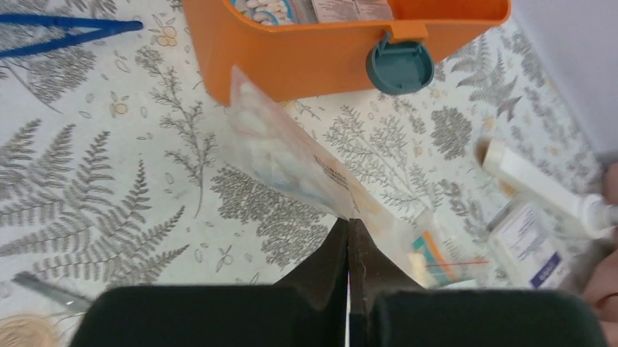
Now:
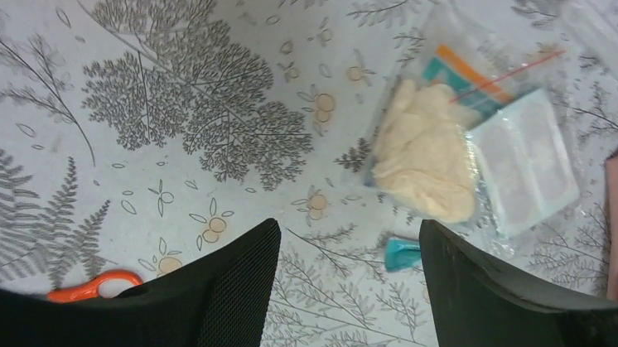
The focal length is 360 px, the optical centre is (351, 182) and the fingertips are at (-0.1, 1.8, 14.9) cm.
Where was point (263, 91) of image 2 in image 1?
[319, 216]
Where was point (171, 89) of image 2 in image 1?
[268, 192]
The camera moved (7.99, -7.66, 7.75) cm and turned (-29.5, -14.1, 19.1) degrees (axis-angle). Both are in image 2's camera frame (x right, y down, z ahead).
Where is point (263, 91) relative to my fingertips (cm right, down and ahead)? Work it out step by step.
In image 1: (319, 216)
Lens distortion: small
Corrected for the turn = (319, 216) rotated by (29.5, 14.1, -19.1) degrees = (390, 17)
Disparity in x = 390 - 263 = 127 px
Pixels from centre = 390 - 351 = 39 px
Depth = (focal length * move right - pixels from centre * move ahead) / disparity = (360 * 7.99 - 39 * 7.75) / 127 = (2876.4 - 302.25) / 127 = 2574.15 / 127 = 20.3 cm
Right of the camera = (x - centre x) * depth / focal length = (263 - 351) * 20.3 / 360 = -5.0 cm
Down from the camera = (y - centre y) * depth / focal length = (91 - 182) * 20.3 / 360 = -5.1 cm
Offset = (right, down, depth) - fingertips = (-5.0, -5.1, 20.3) - (-0.1, 1.8, 14.9) = (-4.9, -6.9, 5.4) cm
Between the fingers? no
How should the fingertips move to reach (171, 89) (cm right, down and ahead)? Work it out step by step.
In image 1: (268, 192)
Lens distortion: small
Corrected for the turn = (268, 192) rotated by (29.5, 14.1, -19.1) degrees = (330, 12)
Disparity in x = 330 - 171 = 159 px
Pixels from centre = 330 - 351 = -21 px
Depth = (focal length * move right - pixels from centre * move ahead) / disparity = (360 * 7.99 - (-21) * 7.75) / 159 = (2876.4 - (-162.75)) / 159 = 3039.15 / 159 = 19.1 cm
Right of the camera: about -9.7 cm
Down from the camera: about -5.0 cm
Offset = (right, down, depth) - fingertips = (-9.7, -5.0, 19.1) - (-0.1, 1.8, 14.9) = (-9.6, -6.8, 4.2) cm
Between the fingers? no
